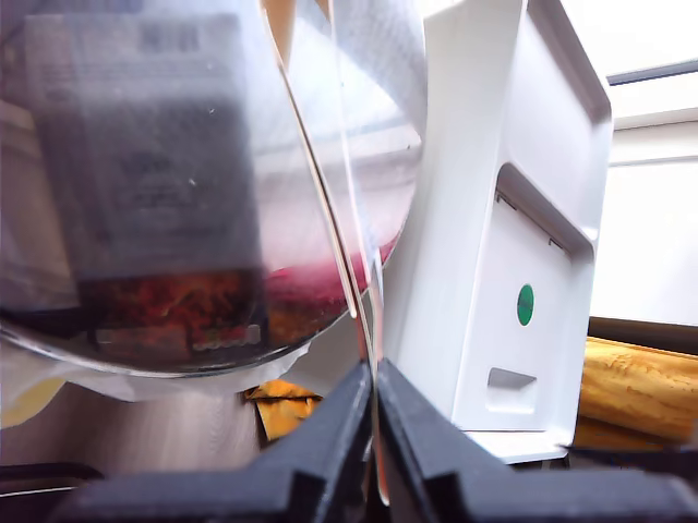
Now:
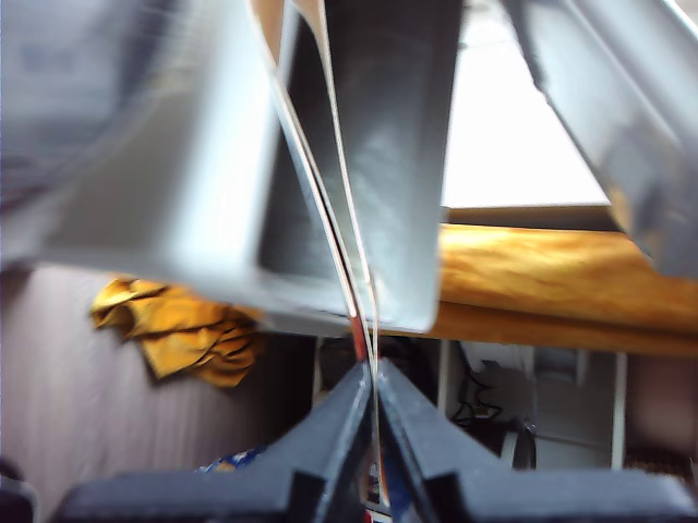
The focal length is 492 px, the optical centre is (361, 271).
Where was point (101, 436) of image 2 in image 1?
hidden
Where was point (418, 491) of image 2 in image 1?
on the gripper
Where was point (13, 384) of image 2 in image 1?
[155, 429]
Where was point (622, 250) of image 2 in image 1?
out of view
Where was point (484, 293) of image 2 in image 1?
[604, 407]
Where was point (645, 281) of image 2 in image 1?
out of view
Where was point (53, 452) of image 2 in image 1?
hidden
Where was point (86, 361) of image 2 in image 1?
[212, 416]
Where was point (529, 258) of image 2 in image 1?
[652, 379]
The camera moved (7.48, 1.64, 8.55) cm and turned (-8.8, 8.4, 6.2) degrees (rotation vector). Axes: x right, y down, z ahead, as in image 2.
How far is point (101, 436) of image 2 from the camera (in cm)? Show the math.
Same point in image 1: hidden, so can't triangulate
Depth by eye ≈ 91.9 cm
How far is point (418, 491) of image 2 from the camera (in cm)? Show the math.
Same point in image 1: it moves with the camera, so can't triangulate
Depth by eye ≈ 8.1 cm
